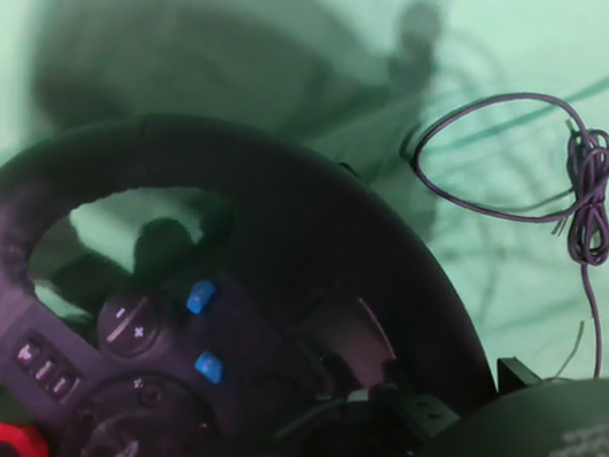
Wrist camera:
**Work out how far the spot at <300, 19> is from the camera's viewpoint.
[1] 33.2cm
[2] 49.1cm**
[1] 33.2cm

**For this image, determine the depth of the spot at <273, 44>.
[1] 15.8cm
[2] 23.0cm
[3] 10.8cm
[4] 33.6cm**
[4] 33.6cm

**Estimate the camera's range to the spot at <585, 370>.
[1] 79.6cm
[2] 49.7cm**
[2] 49.7cm

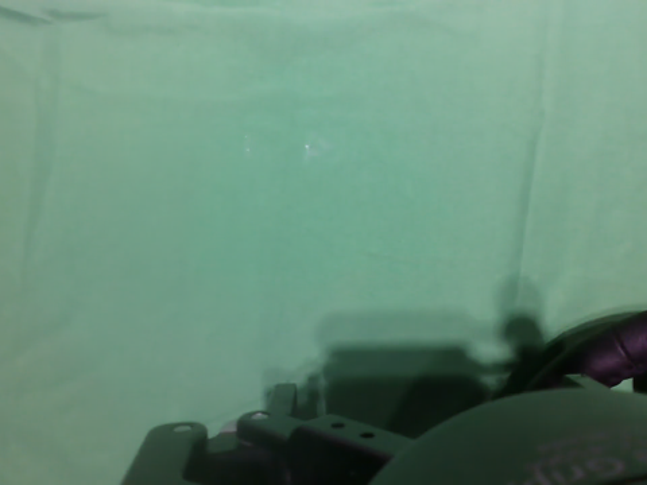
**Work out how far the spot at <171, 127> is from the camera's viewpoint.
[1] 90.6cm
[2] 42.6cm
[3] 20.0cm
[4] 192.8cm**
[2] 42.6cm

**For this image, determine the depth of the spot at <322, 303>.
[1] 177.1cm
[2] 42.7cm
[3] 87.0cm**
[2] 42.7cm

**Estimate the camera's range to the spot at <624, 313>.
[1] 12.0cm
[2] 28.0cm
[3] 18.3cm
[4] 42.7cm**
[4] 42.7cm

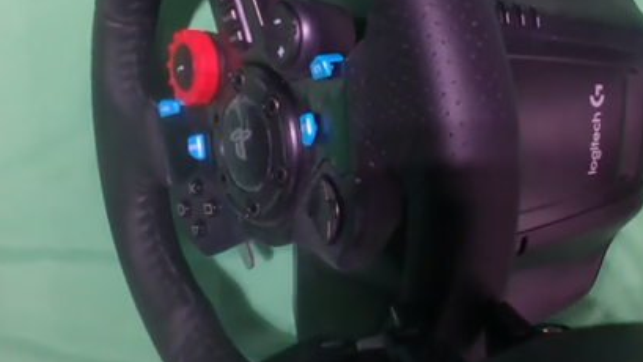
**Work out how far the spot at <71, 328> is from the camera's viewpoint.
[1] 47.9cm
[2] 23.3cm**
[1] 47.9cm

**For this image, determine the depth of the spot at <13, 361>.
[1] 48.2cm
[2] 105.4cm
[3] 10.1cm
[4] 22.0cm**
[1] 48.2cm

**Estimate the camera's range to the spot at <90, 5>.
[1] 192.1cm
[2] 117.4cm
[3] 71.7cm
[4] 43.8cm**
[4] 43.8cm

